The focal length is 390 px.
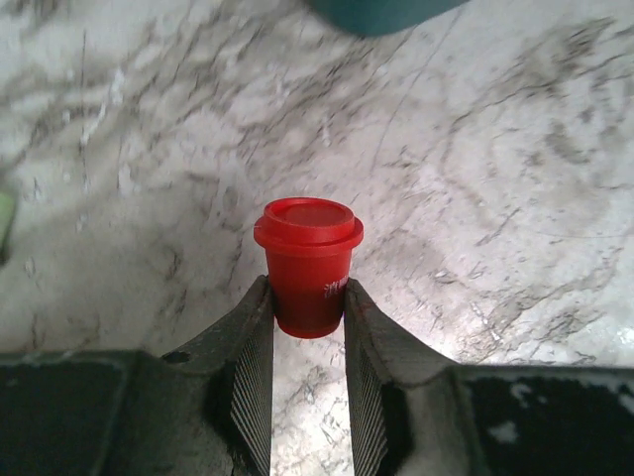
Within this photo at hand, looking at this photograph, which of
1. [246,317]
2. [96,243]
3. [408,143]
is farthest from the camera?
[408,143]

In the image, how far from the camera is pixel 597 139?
0.241 meters

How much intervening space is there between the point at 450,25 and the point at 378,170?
0.104 m

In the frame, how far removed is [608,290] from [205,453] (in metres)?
0.258

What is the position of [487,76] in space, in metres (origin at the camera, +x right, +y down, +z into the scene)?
(0.106, -0.100, 0.238)

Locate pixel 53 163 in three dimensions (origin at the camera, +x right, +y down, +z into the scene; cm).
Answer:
(-14.3, -4.2, 21.0)

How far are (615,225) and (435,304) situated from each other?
126 mm

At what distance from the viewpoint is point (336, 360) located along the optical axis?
21.3 cm

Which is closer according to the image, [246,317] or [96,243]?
[246,317]

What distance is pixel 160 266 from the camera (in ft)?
0.688

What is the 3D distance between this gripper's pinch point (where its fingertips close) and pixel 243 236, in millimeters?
76

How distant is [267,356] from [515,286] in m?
0.178

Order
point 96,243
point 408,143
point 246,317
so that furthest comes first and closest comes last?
1. point 408,143
2. point 96,243
3. point 246,317

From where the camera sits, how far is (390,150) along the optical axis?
0.746 ft

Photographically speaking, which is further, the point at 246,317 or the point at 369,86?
the point at 369,86

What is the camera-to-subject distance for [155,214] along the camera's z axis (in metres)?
0.212

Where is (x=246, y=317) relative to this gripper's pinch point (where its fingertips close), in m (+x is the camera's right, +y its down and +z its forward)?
(-0.012, 0.003, -0.048)

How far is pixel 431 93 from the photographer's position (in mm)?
233

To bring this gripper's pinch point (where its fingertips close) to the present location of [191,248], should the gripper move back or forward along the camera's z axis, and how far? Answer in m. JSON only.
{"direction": "forward", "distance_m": 0.062}

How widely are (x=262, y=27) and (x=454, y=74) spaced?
0.391 feet

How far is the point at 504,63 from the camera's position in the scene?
239mm

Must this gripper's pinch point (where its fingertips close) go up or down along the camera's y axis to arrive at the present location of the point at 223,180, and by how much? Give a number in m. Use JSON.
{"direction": "up", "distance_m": 0.051}

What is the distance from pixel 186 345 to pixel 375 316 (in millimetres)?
47

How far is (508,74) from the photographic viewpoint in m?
0.239

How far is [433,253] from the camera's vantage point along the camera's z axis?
0.224m

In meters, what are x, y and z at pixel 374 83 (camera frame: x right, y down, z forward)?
(0.035, -0.093, 0.231)
